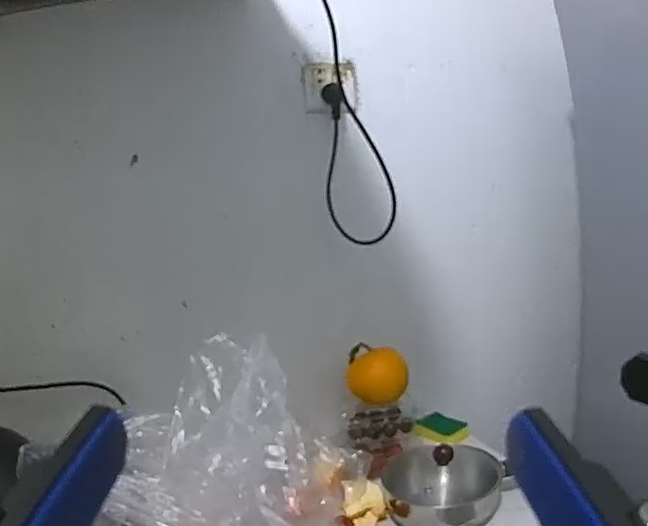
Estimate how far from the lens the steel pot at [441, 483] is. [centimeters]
approx. 56.0 centimeters

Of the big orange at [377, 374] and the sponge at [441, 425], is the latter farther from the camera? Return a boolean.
true

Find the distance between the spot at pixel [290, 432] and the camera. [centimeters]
approx. 54.8 centimeters

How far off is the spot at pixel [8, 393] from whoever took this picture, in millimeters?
approx. 657 millimeters

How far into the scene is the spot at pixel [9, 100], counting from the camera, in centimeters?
approx. 63.5 centimeters

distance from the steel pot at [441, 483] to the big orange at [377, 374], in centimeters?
approx. 19.7 centimeters

